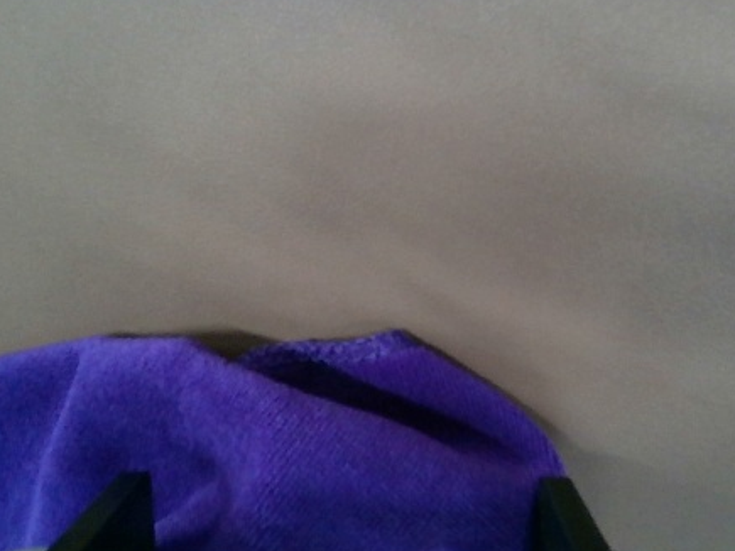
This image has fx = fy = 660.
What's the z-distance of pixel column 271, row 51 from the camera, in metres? Approximately 0.138 m
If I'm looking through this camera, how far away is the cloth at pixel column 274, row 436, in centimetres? Approximately 14.2 cm
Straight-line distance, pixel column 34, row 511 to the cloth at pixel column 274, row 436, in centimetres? Approximately 7.7 cm
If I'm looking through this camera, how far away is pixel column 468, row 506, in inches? Approximately 5.6 in
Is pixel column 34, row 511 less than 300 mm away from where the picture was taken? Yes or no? Yes
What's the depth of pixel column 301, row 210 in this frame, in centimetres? Approximately 14.9 cm
